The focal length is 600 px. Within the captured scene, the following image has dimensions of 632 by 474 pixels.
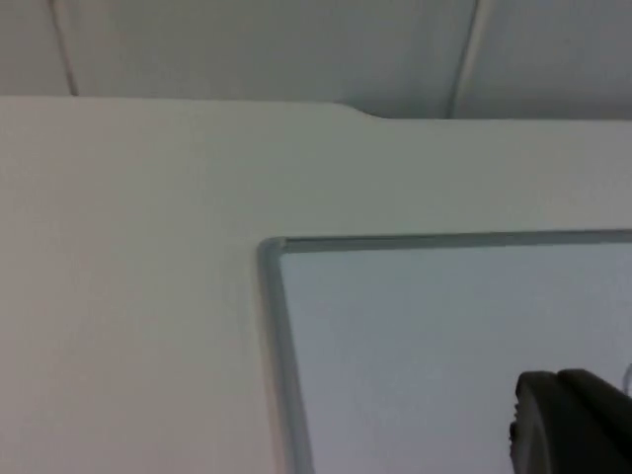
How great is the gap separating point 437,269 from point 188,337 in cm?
20.4

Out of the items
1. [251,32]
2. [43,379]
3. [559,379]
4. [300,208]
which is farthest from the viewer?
[251,32]

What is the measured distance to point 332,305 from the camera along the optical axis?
0.45 m

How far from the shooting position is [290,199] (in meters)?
0.54

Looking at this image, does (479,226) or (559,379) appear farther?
(479,226)

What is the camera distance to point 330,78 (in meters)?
0.65

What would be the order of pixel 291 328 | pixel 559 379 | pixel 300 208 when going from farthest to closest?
pixel 300 208 > pixel 291 328 > pixel 559 379

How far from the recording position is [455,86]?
682 millimetres

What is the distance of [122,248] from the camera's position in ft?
1.56

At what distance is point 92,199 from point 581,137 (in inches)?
20.00

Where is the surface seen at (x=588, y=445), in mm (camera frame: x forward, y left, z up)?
(89, -39, -29)

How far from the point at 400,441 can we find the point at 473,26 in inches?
17.56

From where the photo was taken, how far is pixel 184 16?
22.90 inches

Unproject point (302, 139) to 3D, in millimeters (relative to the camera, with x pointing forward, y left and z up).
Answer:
(612, 17, 110)

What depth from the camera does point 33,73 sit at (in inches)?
23.82

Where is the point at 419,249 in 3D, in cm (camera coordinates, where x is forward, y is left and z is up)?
(50.5, -8.3, -0.1)

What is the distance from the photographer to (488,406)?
40.1cm

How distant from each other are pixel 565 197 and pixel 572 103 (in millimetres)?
193

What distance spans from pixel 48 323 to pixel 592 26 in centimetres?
59.9

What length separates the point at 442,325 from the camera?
447mm

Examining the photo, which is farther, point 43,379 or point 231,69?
point 231,69

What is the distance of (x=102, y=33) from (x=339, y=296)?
0.35 meters

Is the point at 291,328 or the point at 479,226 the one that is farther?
the point at 479,226
